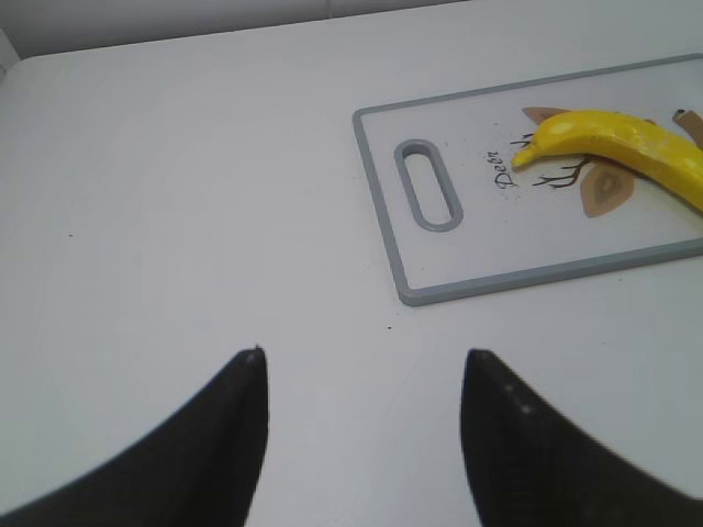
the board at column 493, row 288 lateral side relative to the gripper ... Right.
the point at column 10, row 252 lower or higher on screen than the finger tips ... Higher.
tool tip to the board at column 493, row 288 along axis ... 25.7 centimetres.
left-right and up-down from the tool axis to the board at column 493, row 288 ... Right 9.8 centimetres, down 9.2 centimetres.
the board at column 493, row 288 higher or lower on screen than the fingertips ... Higher.
